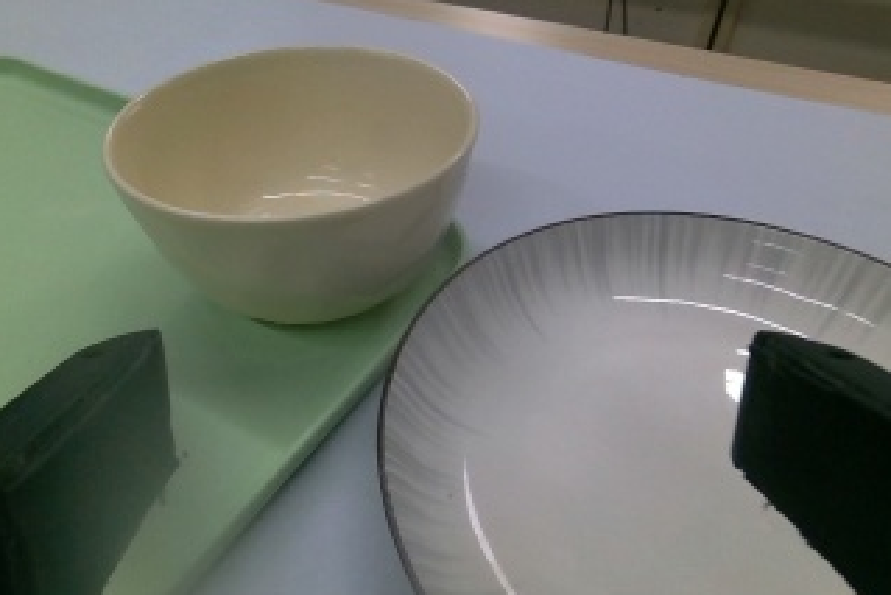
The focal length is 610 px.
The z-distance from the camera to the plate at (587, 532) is 16.2 cm.
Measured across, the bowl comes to 10.2 cm.
